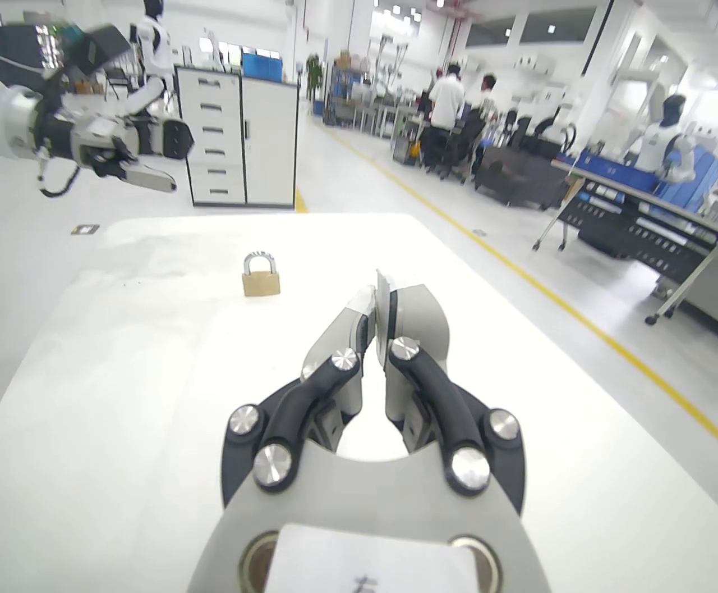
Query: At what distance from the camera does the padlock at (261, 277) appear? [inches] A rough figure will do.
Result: 13 in
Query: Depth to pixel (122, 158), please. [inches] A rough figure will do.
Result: 12 in
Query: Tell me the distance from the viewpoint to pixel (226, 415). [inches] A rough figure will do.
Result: 9 in
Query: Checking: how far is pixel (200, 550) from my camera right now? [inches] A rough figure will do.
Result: 6 in
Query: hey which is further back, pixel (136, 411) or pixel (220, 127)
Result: Pixel (220, 127)
